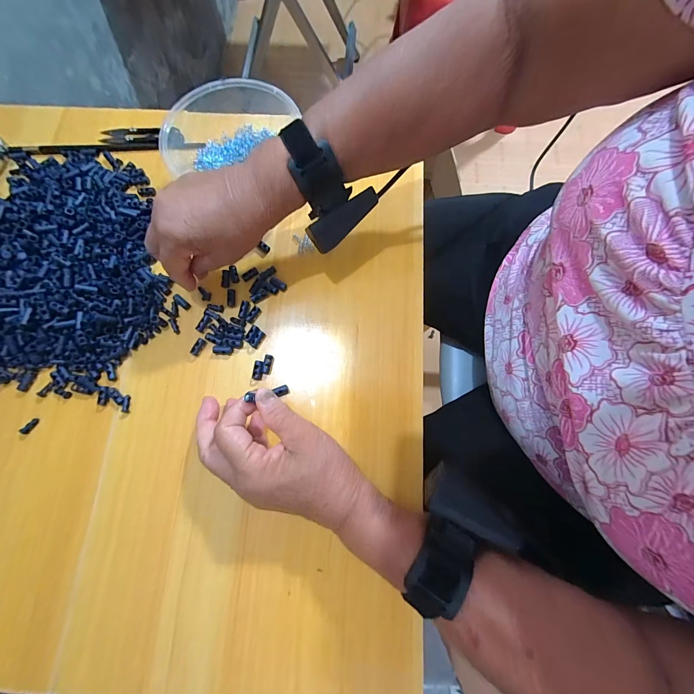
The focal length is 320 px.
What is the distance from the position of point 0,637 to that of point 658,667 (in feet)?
1.57

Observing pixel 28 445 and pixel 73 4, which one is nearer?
pixel 28 445

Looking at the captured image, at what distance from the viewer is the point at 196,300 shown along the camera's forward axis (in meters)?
0.34

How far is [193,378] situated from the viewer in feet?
1.05

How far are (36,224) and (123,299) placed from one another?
12.9 cm

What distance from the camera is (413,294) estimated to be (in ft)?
1.10

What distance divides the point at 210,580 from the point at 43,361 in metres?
0.27

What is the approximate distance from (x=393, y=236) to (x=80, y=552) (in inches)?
16.97

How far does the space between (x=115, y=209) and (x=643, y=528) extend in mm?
518

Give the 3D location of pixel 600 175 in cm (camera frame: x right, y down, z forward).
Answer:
(15.2, -10.3, 19.1)

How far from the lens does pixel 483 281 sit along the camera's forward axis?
388mm

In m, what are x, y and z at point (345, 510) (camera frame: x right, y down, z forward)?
(-0.001, 0.120, 0.234)

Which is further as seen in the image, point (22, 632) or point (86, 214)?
point (86, 214)

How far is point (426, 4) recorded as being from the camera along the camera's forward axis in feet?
2.50

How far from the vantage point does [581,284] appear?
208 mm

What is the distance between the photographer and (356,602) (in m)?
0.28

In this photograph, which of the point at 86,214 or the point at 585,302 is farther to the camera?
the point at 86,214

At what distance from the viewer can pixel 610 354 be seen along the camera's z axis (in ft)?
0.64

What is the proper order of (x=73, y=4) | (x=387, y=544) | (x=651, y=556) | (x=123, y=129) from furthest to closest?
1. (x=73, y=4)
2. (x=123, y=129)
3. (x=387, y=544)
4. (x=651, y=556)

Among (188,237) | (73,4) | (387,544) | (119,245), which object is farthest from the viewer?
(73,4)

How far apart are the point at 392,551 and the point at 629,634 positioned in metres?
0.15

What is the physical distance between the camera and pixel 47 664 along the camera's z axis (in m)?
0.26

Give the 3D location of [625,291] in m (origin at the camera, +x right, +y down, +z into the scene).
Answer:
(0.157, -0.032, 0.180)
